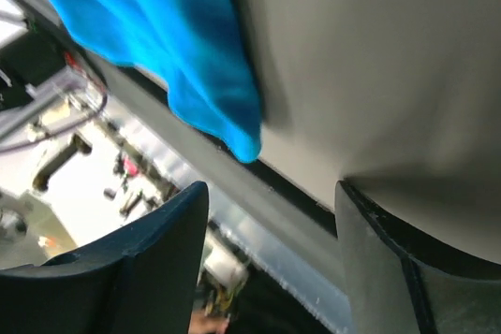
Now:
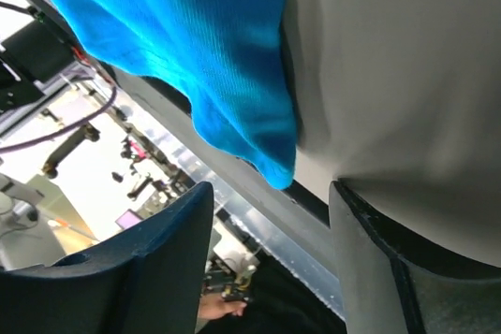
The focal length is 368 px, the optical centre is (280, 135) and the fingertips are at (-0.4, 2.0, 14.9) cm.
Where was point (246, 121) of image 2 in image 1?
[209, 84]
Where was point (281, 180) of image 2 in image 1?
[246, 151]
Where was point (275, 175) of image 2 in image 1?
[241, 146]
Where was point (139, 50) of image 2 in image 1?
[120, 36]
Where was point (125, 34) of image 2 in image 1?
[108, 21]
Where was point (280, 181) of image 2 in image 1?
[246, 152]
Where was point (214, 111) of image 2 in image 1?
[187, 88]
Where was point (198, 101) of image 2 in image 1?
[174, 82]
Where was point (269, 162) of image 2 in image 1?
[234, 132]
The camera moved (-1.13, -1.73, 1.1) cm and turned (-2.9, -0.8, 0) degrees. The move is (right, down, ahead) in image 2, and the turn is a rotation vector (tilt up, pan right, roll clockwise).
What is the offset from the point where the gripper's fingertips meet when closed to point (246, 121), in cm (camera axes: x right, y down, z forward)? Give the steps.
In image 1: (209, 84)
Lens distortion: small
Corrected for the turn = (209, 84) rotated by (2.9, 0.8, 0) degrees = (214, 65)
Shift in y = 65 - 121 = -56 px
Pixels from centre = 65 - 135 = -70 px
Depth = (focal length * move down - pixels from centre * move ahead) / shift = (368 * (-1.73) - (-70) * 1.1) / (-56) = (-636.64 - (-77)) / (-56) = -559.64 / (-56) = 10.0 cm
Right of the camera = (x - centre x) * depth / focal length = (246 - 280) * 10.0 / 368 = -0.9 cm
Down from the camera = (y - centre y) * depth / focal length = (121 - 135) * 10.0 / 368 = -0.4 cm
From the fingertips = (right, down, depth) - fingertips = (-0.9, -0.4, 10.0) - (-0.4, 2.0, 14.9) = (-0.5, -2.4, -4.9) cm
Between the fingers? no
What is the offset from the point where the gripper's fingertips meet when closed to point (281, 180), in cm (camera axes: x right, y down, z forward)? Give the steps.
In image 1: (246, 151)
Lens distortion: small
Corrected for the turn = (246, 151) rotated by (2.9, 0.8, 0) degrees = (251, 132)
Shift in y = 132 - 180 = -48 px
Pixels from centre = 132 - 135 = -3 px
Depth = (focal length * move down - pixels from centre * move ahead) / shift = (368 * (-1.73) - (-3) * 1.1) / (-48) = (-636.64 - (-3.3)) / (-48) = -633.34 / (-48) = 13.2 cm
Right of the camera = (x - centre x) * depth / focal length = (281 - 280) * 13.2 / 368 = 0.0 cm
Down from the camera = (y - centre y) * depth / focal length = (180 - 135) * 13.2 / 368 = 1.6 cm
From the fingertips = (right, down, depth) - fingertips = (0.0, 1.6, 13.2) - (-0.4, 2.0, 14.9) = (0.4, -0.4, -1.7) cm
Between the fingers? maybe
